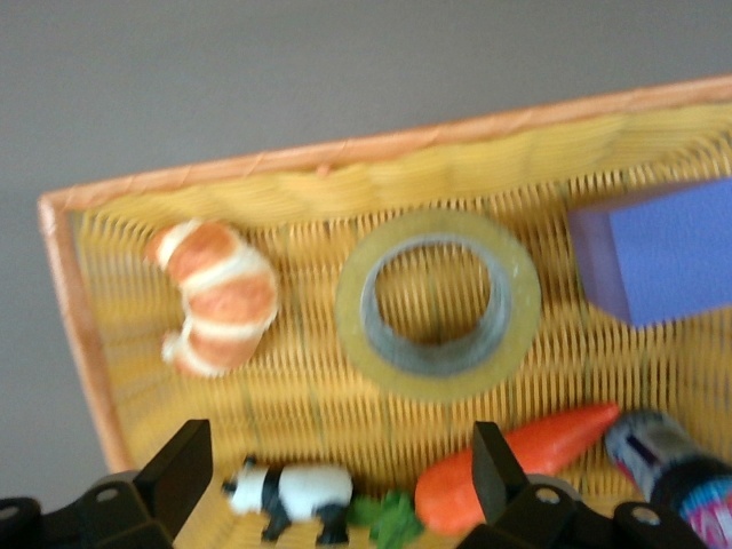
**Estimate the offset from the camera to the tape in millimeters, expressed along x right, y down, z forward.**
(52, 52, 259)

